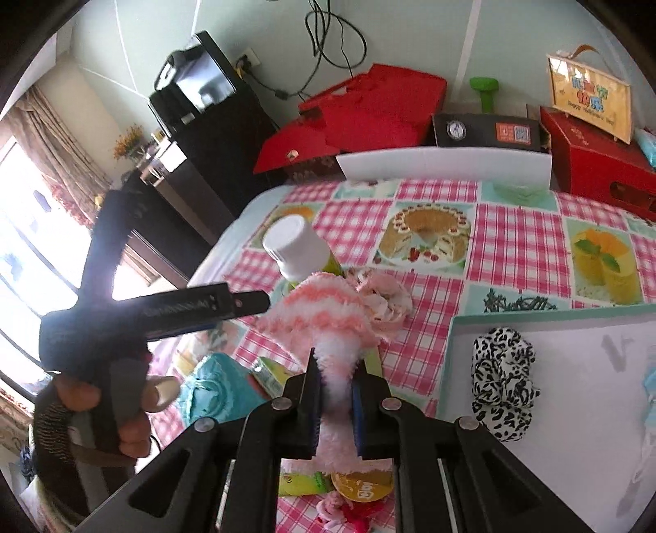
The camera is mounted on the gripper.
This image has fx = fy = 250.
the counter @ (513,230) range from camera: 239 mm
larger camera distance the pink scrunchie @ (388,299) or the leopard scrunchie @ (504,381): The pink scrunchie
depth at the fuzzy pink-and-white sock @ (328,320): 107 mm
